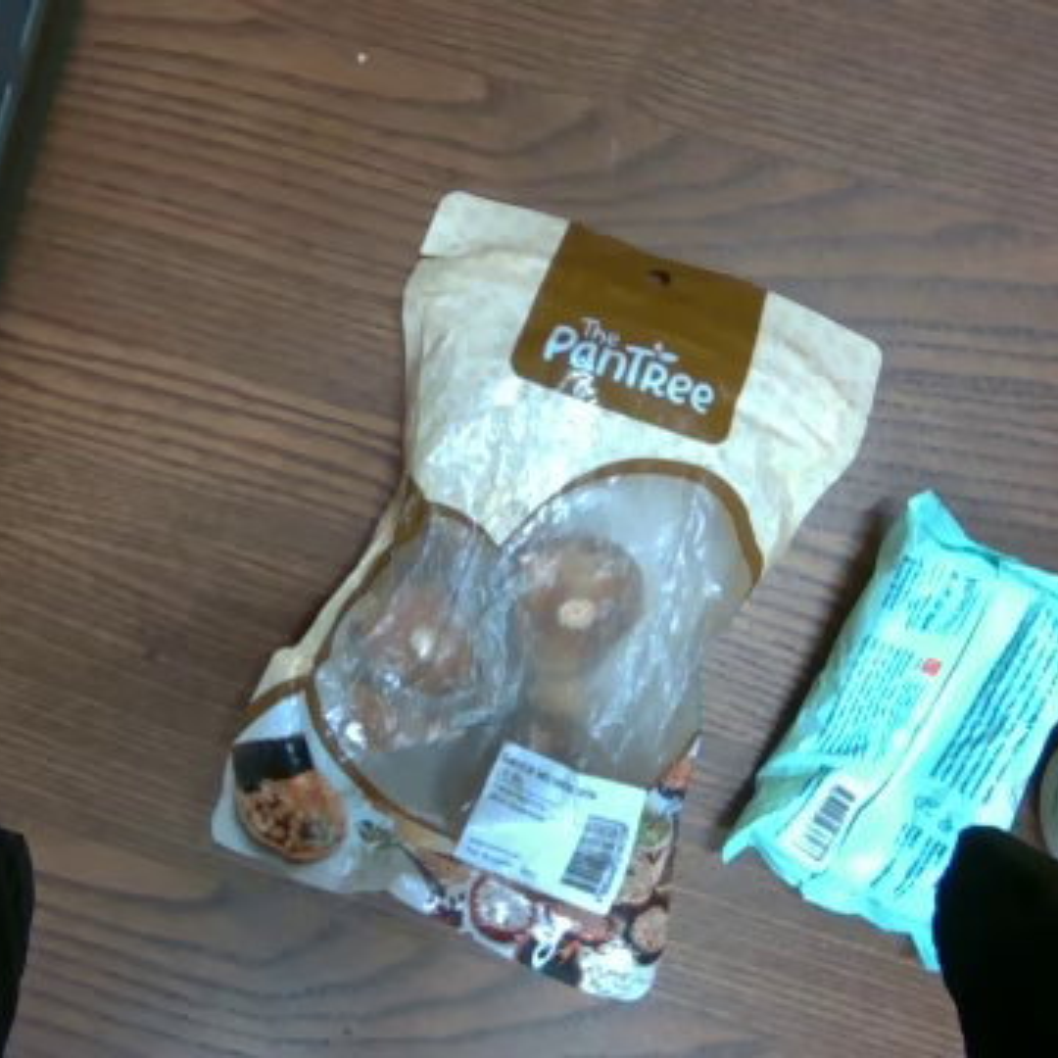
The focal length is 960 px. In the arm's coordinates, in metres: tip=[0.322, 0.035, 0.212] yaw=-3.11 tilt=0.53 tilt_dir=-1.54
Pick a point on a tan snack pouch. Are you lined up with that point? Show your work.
Tan snack pouch: pixel (459, 768)
Where the gripper would land: (471, 694)
Offset right in the image: about -0.004 m
Offset up in the image: about -0.022 m
Image right, in the arm's axes = (cos(yaw), sin(yaw)) = (cos(-3.11), sin(-3.11)) = (-1.000, -0.032)
Image up, in the arm's axes = (-sin(yaw), cos(yaw)) = (0.032, -1.000)
Move = offset right * image right + offset up * image up = -0.004 * (-1.000, -0.032) + (-0.022) * (0.032, -1.000) = (0.003, 0.022) m
Target = tip + move = (0.322, 0.035) + (0.003, 0.022) = (0.325, 0.057) m
Length of the move = sqrt(0.003^2 + 0.022^2) = 0.022 m
Lined up (within 0.02 m)? 0.022 >= 0.02, so no
